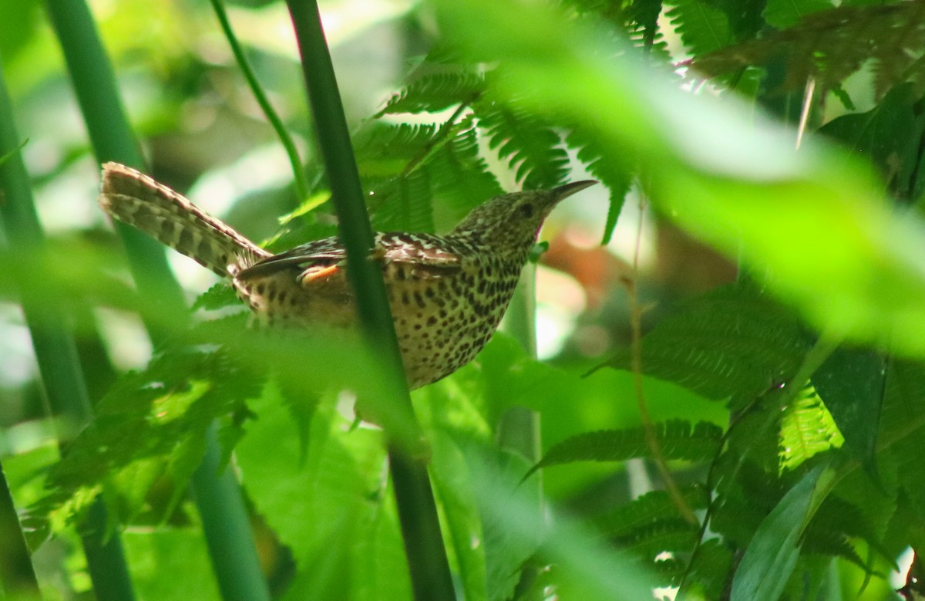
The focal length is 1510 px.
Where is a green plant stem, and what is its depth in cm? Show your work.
Position in the image: (640, 388)
Endpoints: (640, 202), (684, 518)
Apparent span = √((684 - 640)² + (518 - 202)²) = 319 px
Real span ≈ 10.8 cm
Distance = focal length · real span / apparent span = 1510 · 10.8 / 319 = 51.1 cm
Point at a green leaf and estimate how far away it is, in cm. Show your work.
Position in the image: (325, 502)
Endpoints: (264, 391), (379, 598)
Apparent span = √((379 - 264)² + (598 - 391)²) = 237 px
Real span ≈ 9.9 cm
Distance = focal length · real span / apparent span = 1510 · 9.9 / 237 = 63.1 cm
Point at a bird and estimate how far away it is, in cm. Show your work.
Position in the image: (321, 288)
Endpoints: (99, 203), (513, 288)
Apparent span = √((513 - 99)² + (288 - 203)²) = 423 px
Real span ≈ 17.1 cm
Distance = focal length · real span / apparent span = 1510 · 17.1 / 423 = 61.0 cm
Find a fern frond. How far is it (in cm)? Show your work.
Position in the image: (723, 343)
Endpoints: (607, 364), (808, 338)
Apparent span = √((808 - 607)² + (364 - 338)²) = 203 px
Real span ≈ 6.9 cm
Distance = focal length · real span / apparent span = 1510 · 6.9 / 203 = 51.3 cm
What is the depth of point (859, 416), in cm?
44.1
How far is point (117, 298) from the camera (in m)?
0.29
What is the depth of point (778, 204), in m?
0.27
